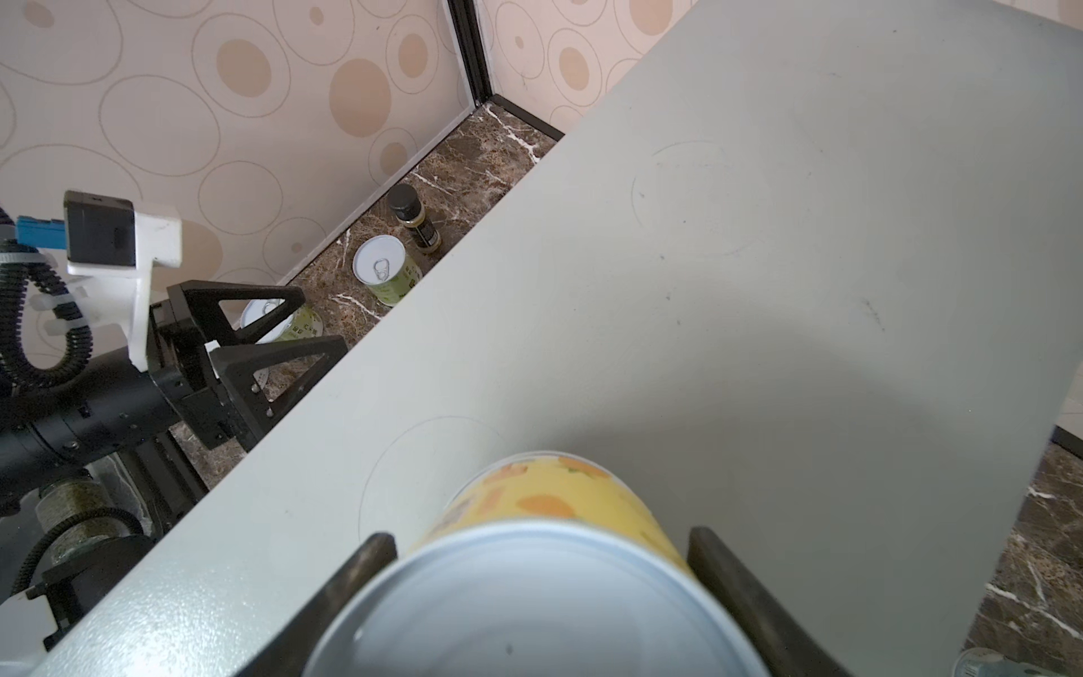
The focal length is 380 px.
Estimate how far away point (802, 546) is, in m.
0.120
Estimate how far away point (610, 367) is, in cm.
14.6
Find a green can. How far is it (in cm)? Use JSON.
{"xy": [385, 266], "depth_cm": 52.3}
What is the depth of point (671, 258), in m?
0.160
